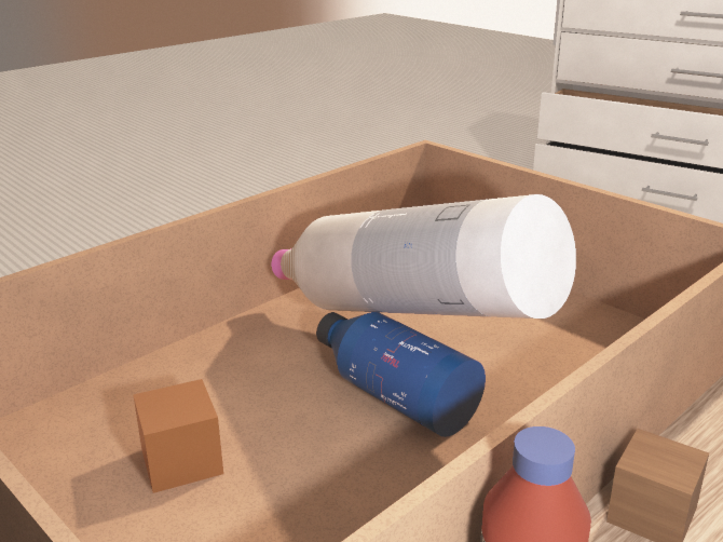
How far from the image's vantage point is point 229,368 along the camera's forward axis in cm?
71.9

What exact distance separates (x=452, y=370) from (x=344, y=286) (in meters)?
0.121

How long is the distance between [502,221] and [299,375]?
10.25 inches

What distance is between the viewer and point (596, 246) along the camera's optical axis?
80.7 cm

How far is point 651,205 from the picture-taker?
0.752 m

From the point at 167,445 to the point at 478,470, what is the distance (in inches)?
9.43

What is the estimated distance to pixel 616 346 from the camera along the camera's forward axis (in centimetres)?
53.1

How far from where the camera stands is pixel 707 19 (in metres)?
2.155

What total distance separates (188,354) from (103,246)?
0.131m

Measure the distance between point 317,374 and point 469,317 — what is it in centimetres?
17.7

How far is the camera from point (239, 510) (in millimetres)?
561

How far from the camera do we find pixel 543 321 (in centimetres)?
79.1

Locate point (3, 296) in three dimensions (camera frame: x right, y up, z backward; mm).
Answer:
(-281, -20, -624)

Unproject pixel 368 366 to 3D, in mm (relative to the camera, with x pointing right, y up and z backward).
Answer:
(6, -77, -642)

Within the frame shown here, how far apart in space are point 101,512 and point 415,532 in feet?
0.859

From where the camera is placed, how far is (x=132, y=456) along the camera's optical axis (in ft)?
2.011

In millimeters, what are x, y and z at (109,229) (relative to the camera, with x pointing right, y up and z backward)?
(-836, 138, -2629)

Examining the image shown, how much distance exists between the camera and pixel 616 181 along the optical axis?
2.326 metres
